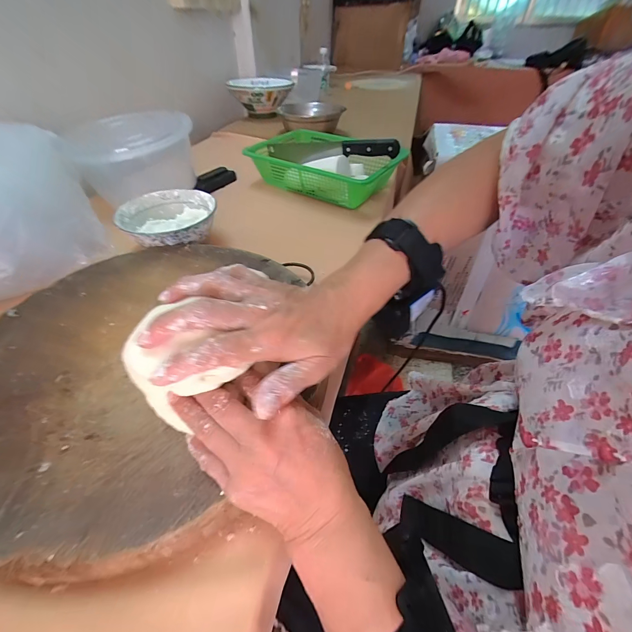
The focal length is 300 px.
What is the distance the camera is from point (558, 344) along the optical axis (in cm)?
19.2

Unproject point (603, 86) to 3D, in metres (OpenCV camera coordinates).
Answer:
(0.178, -0.142, 0.187)

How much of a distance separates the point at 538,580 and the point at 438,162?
81.1 centimetres

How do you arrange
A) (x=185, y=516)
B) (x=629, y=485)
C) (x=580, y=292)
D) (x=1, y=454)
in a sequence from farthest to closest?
(x=1, y=454) → (x=185, y=516) → (x=580, y=292) → (x=629, y=485)

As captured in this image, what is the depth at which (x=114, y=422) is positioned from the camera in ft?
0.81

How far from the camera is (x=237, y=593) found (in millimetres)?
204

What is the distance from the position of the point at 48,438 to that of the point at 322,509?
221mm

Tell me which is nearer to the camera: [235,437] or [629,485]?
[629,485]

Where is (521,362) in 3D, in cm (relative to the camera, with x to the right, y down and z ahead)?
(14.9, 3.4, 21.9)

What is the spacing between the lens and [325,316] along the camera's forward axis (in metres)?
0.22

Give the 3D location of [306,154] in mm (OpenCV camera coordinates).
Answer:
(-20, -350, 652)

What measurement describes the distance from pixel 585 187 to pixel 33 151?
24.36 inches

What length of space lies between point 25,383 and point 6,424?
4.0cm

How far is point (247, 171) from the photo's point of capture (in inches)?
29.13

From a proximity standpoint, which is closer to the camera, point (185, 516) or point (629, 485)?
point (629, 485)

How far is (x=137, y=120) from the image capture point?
57.4cm

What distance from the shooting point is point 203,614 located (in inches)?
7.68

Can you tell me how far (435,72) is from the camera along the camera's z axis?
6.021 feet

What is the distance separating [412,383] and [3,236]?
583mm

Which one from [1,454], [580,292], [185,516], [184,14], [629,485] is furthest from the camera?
[184,14]

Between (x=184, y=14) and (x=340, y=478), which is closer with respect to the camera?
(x=340, y=478)

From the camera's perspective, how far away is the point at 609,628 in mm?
124

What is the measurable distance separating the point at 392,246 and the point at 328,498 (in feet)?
0.62
